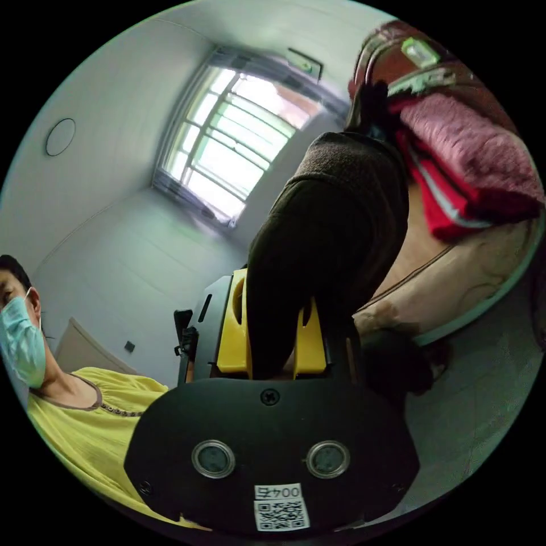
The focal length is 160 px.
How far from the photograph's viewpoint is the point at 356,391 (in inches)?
1.73

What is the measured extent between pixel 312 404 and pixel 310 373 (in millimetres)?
18

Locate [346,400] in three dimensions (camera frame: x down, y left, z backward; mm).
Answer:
(42, -25, -42)

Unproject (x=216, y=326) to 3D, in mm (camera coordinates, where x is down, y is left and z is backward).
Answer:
(24, 29, -75)

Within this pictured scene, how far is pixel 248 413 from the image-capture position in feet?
0.130

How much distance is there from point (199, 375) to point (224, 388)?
0.056ft

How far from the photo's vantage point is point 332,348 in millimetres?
67

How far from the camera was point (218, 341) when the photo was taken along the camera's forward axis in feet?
0.225

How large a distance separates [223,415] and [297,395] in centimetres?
2.6

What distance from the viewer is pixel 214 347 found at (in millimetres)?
66

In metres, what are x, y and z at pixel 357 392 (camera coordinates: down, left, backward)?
(0.041, -0.030, -0.044)

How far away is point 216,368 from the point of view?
2.37 inches

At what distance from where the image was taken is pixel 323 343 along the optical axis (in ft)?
0.229

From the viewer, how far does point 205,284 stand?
211.2 centimetres

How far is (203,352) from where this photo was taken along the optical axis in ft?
0.210

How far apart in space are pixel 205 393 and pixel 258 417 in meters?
0.020
